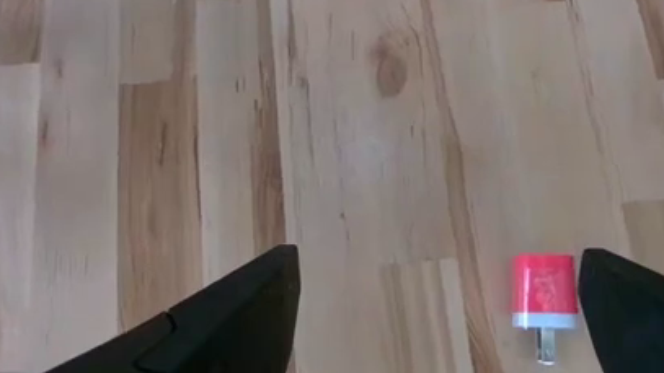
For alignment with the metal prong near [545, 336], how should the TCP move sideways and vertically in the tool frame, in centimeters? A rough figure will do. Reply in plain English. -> Move the gripper 6 centimeters to the right and 10 centimeters down.
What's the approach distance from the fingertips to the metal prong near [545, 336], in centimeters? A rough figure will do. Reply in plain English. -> Roughly 12 centimeters ahead of the tips.
